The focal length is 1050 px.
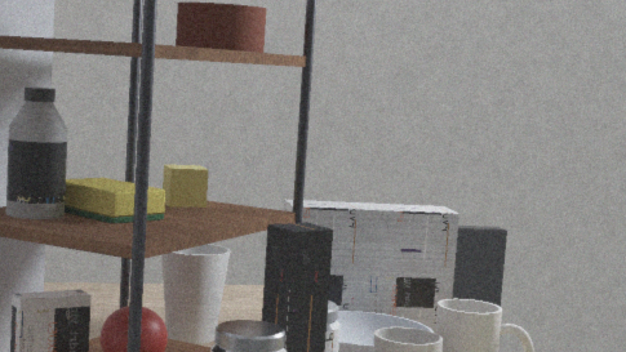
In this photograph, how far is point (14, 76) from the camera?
3.779 feet

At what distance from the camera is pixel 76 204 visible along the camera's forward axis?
3.429ft

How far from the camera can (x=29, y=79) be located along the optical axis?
118.0 centimetres

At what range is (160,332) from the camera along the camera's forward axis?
1116mm

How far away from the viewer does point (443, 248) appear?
1353 mm

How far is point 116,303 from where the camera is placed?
1472mm

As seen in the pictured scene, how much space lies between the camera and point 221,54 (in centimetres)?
99.2

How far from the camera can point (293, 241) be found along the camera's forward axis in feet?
3.053

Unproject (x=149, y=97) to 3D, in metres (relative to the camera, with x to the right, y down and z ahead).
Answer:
(-0.138, -0.066, 0.882)

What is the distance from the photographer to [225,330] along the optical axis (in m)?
0.870
